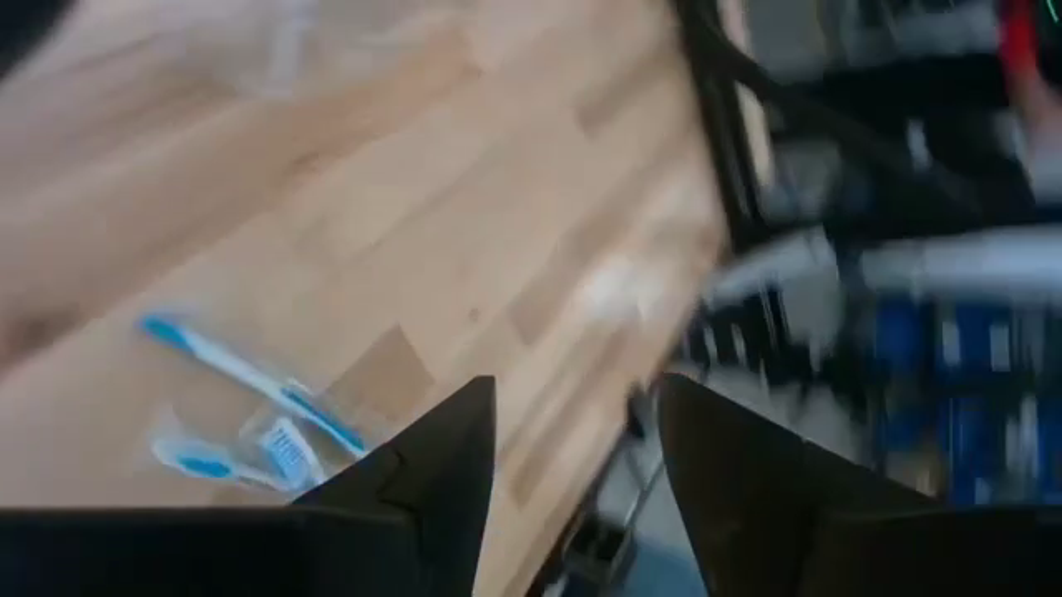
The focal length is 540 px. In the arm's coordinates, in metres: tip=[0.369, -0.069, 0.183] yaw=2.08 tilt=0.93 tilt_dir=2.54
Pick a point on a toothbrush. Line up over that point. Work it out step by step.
Toothbrush: at (163, 329)
Going straight down, the gripper lands at: (221, 352)
Error right in the picture ≈ -0.021 m
Error up in the picture ≈ 0.011 m
Picture right, in the arm's axes = (cos(yaw), sin(yaw)) = (cos(2.08), sin(2.08)) = (-0.487, 0.873)
Picture up, in the arm's axes = (-sin(yaw), cos(yaw)) = (-0.873, -0.487)
Move = error right × picture right + error up × picture up = -0.021 × (-0.487, 0.873) + 0.011 × (-0.873, -0.487) = (0.001, -0.024) m
Target = tip + move = (0.369, -0.069) + (0.001, -0.024) = (0.370, -0.093) m
Length of the move = √(0.001² + (-0.024)²) = 0.024 m
Lined up to begin with (within 0.02 m)? 0.024 ≥ 0.02, so no
